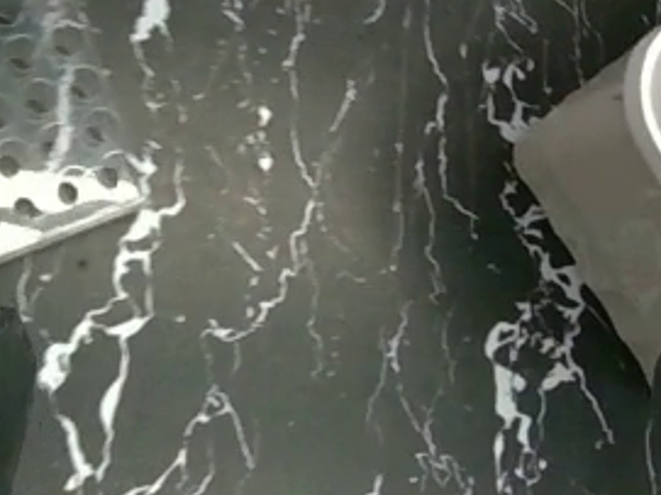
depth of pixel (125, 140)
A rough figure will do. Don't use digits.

Forty-seven centimetres

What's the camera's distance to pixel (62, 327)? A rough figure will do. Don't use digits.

Forty-five centimetres

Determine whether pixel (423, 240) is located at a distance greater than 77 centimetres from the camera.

No

